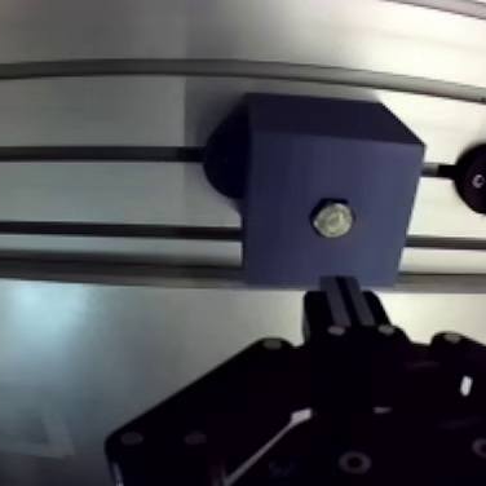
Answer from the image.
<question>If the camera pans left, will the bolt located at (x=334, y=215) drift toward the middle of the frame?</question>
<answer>no</answer>
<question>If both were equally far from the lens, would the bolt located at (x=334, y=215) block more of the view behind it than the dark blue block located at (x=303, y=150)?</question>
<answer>no</answer>
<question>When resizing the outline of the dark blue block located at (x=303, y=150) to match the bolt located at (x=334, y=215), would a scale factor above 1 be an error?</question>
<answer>yes</answer>
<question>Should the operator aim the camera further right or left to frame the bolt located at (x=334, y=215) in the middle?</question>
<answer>right</answer>
